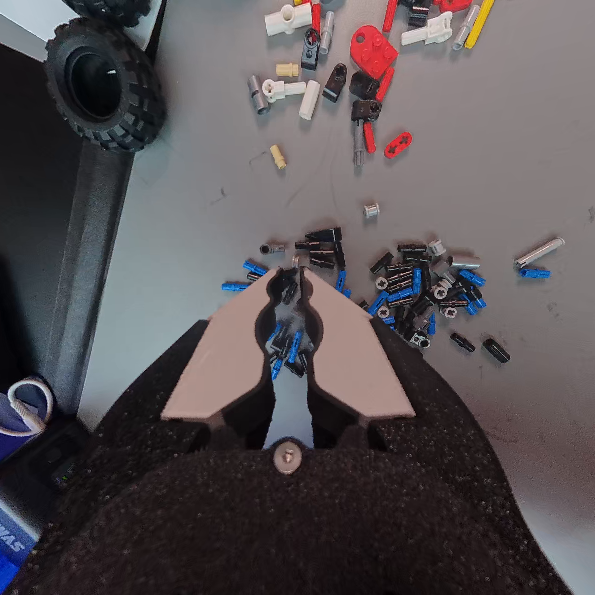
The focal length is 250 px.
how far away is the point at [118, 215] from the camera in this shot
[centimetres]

17.0

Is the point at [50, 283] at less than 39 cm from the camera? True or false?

True

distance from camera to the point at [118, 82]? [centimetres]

14.7

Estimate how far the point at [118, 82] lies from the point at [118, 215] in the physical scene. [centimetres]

7.6

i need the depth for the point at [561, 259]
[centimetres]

15.0

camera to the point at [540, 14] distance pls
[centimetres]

12.4

